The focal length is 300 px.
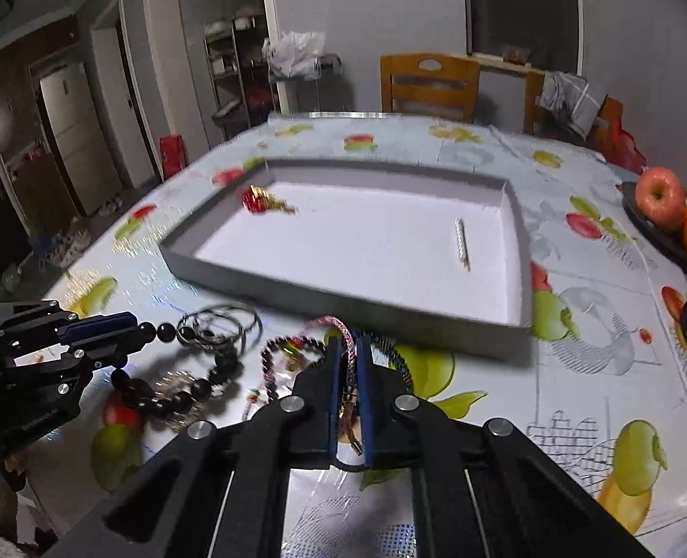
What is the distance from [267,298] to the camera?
0.21 m

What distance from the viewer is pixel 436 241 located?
0.25 metres

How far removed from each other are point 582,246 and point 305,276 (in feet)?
0.92

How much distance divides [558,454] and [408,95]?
1271 millimetres

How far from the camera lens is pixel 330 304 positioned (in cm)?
18.2

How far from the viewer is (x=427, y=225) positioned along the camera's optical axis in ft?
0.88

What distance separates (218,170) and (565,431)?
0.54m

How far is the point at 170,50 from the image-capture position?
147.5cm

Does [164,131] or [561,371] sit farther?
[164,131]

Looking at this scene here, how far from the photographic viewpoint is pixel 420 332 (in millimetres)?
169

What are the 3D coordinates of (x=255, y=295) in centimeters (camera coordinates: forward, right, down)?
(21.3, -6.5, 1.3)

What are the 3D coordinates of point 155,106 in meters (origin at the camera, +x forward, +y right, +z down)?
(1.727, -1.515, -1.378)

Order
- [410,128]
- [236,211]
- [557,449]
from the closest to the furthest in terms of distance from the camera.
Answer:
[557,449]
[236,211]
[410,128]

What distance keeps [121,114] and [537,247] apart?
358.1cm

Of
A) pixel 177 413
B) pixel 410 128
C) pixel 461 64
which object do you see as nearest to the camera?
pixel 177 413

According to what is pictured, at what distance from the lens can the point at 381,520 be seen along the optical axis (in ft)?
0.35

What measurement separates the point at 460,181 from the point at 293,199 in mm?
187

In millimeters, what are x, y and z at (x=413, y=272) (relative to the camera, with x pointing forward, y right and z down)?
(226, 54, -5)

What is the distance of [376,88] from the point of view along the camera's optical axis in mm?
1165

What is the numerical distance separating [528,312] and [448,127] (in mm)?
500

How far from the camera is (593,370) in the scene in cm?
14.4

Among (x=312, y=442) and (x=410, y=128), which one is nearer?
(x=312, y=442)
